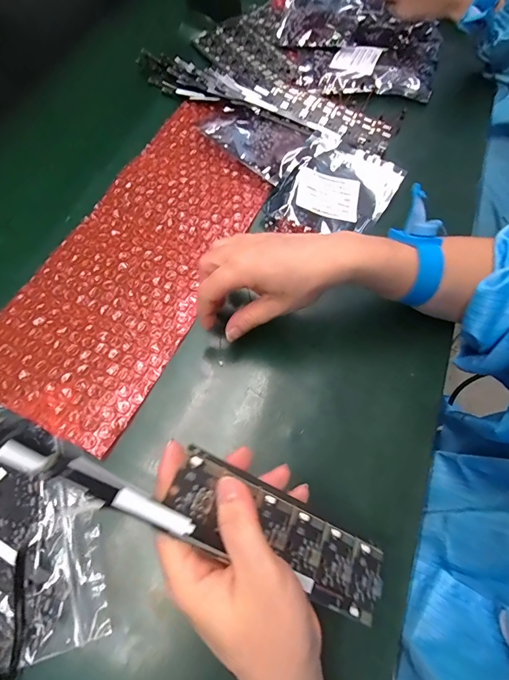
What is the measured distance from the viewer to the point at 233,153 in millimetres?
378

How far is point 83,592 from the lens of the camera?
21.4cm

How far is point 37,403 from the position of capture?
26.0 centimetres

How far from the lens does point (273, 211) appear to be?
0.34 metres

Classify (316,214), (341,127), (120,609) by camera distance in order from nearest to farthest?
(120,609) < (316,214) < (341,127)

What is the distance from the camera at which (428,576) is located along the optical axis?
0.876 ft

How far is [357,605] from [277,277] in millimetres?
186

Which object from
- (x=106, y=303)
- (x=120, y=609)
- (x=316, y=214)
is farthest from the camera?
(x=316, y=214)

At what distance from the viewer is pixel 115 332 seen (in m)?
0.29

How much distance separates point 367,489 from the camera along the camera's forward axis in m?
0.25

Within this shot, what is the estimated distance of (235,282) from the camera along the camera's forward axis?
0.23 m

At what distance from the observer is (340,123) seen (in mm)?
392

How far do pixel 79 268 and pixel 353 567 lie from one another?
0.29m

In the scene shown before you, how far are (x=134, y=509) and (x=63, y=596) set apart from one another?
0.383 feet

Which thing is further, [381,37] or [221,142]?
[381,37]

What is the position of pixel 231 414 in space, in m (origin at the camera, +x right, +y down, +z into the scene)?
(-0.017, 0.055, 0.271)

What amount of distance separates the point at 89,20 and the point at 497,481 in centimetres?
148.5

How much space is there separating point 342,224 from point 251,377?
17.3cm

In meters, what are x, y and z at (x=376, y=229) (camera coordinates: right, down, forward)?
(0.117, -0.105, 0.355)

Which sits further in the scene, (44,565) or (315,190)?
(315,190)

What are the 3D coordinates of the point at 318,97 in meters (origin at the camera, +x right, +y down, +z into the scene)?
(0.071, -0.271, 0.416)

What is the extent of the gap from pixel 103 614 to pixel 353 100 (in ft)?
1.69

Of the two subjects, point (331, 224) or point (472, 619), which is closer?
point (472, 619)
